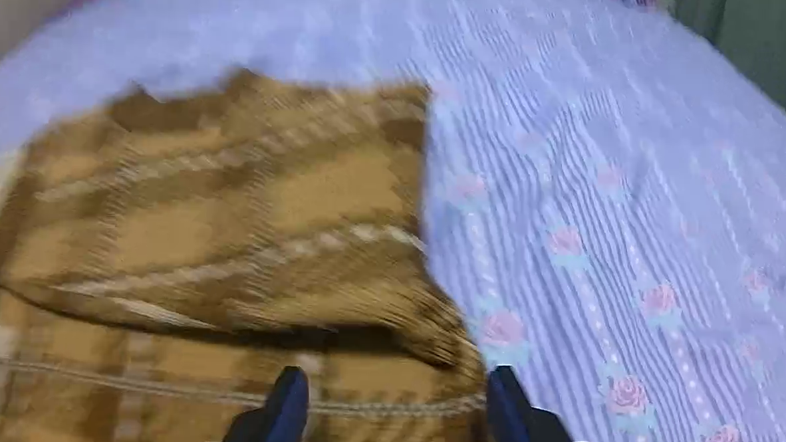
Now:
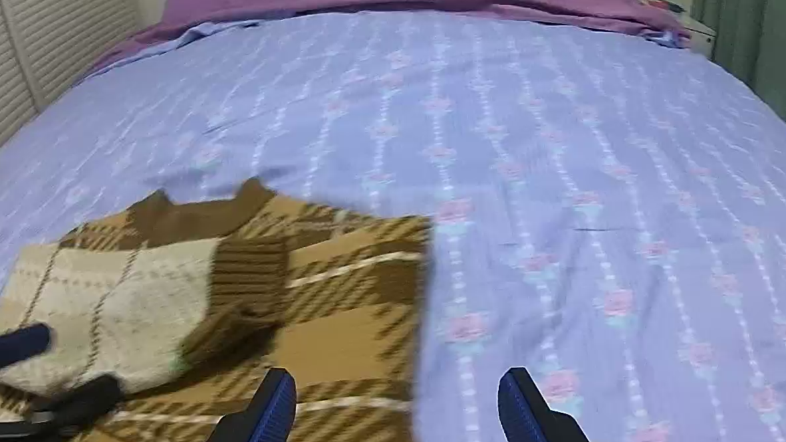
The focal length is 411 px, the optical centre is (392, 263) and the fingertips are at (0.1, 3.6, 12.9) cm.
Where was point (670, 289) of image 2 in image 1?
[656, 172]
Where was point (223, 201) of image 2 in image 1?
[208, 90]
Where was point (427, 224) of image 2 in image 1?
[427, 90]
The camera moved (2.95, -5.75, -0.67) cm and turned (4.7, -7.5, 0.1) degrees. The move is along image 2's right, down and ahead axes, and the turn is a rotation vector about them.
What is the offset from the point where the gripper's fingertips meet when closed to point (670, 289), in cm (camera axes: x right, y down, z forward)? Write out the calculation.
In image 1: (656, 172)
Lens distortion: too large to triangulate
Estimated depth ≈ 21.3 cm
Right of the camera ≈ 17.3 cm
Down from the camera ≈ 1.6 cm
Offset = (right, down, depth) − fingertips = (17.3, 1.6, 21.3) − (0.1, 3.6, 12.9) = (17.2, -2.0, 8.4) cm
Is that point where the fingertips would close? no
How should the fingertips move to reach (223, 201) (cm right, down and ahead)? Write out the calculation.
In image 1: (208, 90)
Lens distortion: too large to triangulate
Estimated depth ≈ 29.0 cm
Right of the camera ≈ -12.8 cm
Down from the camera ≈ -4.7 cm
Offset = (right, down, depth) − fingertips = (-12.8, -4.7, 29.0) − (0.1, 3.6, 12.9) = (-12.9, -8.3, 16.1) cm
Is that point where the fingertips would close? no
